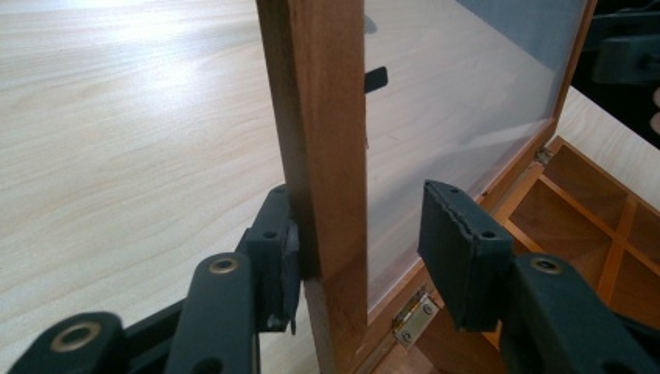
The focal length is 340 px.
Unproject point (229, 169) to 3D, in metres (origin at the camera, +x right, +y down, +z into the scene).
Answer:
(-0.063, -0.011, 0.216)

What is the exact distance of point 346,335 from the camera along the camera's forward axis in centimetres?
9.5

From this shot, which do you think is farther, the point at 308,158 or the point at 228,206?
the point at 228,206

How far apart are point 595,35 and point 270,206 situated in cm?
27.8

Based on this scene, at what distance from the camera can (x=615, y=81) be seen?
0.190m

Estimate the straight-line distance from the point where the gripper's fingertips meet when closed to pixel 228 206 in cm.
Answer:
11.2

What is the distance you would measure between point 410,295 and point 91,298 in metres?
0.142

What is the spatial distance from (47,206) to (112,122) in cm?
6.6

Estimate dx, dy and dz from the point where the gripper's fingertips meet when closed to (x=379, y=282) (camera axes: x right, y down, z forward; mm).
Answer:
(7, 26, 3)

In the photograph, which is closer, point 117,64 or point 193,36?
point 117,64

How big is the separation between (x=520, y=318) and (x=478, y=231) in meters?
0.018

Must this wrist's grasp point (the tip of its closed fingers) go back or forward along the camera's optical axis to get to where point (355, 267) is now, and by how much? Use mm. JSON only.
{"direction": "back", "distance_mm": 26}

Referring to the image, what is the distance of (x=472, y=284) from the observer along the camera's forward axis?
70mm

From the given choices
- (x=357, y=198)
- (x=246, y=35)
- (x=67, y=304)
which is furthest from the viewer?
(x=246, y=35)

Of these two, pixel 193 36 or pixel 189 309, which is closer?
pixel 189 309

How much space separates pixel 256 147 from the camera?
0.233 metres

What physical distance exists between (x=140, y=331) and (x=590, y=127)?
1.674 feet

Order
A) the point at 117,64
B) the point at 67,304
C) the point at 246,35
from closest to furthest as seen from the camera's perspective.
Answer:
1. the point at 67,304
2. the point at 117,64
3. the point at 246,35

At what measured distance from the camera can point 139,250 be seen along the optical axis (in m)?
0.171

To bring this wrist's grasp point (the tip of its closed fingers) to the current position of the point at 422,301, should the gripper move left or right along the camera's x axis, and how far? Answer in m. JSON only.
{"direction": "right", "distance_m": 0.030}

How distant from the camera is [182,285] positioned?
0.166 m

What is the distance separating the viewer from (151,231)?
0.178 meters

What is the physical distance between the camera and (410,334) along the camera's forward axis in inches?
5.22

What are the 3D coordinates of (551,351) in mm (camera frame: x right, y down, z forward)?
(34, 25, 50)

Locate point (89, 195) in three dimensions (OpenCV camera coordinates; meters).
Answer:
(-0.128, 0.005, 0.179)

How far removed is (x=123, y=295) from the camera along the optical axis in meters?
0.156

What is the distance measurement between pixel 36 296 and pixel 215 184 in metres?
0.097
